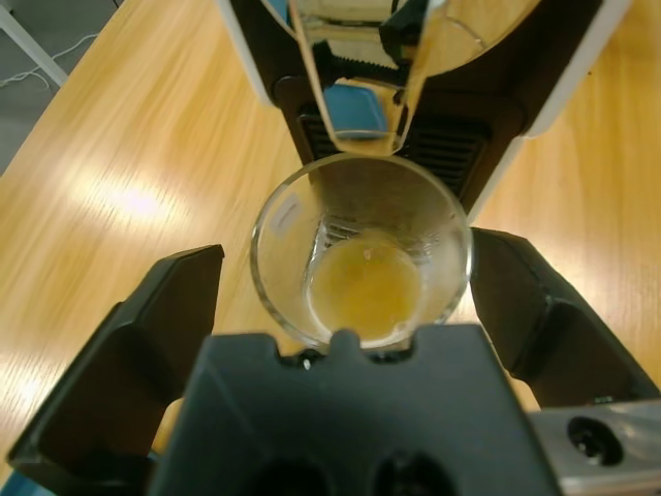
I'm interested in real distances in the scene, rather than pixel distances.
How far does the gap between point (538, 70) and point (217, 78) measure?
0.967 ft

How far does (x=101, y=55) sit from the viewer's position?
321 mm

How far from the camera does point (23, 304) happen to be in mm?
232

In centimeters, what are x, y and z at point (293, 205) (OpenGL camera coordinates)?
(-1.6, 2.4, -11.6)

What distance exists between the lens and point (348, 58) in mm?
60

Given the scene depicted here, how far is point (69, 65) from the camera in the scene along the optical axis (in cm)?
151.3

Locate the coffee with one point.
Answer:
(367, 293)

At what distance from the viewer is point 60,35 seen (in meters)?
1.623

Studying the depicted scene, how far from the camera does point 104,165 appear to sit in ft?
0.881

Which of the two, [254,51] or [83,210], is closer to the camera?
[254,51]

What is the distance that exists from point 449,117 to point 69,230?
29.7 cm

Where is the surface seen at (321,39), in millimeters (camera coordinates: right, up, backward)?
(-3, 44, -59)

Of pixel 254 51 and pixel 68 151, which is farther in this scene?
pixel 68 151

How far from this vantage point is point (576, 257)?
0.197 metres

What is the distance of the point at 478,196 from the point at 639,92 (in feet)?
0.747

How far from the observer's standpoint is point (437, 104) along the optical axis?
0.098m

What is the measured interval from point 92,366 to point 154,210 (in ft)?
0.714

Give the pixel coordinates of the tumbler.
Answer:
[360, 253]

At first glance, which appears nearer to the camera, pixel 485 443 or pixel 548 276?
pixel 485 443
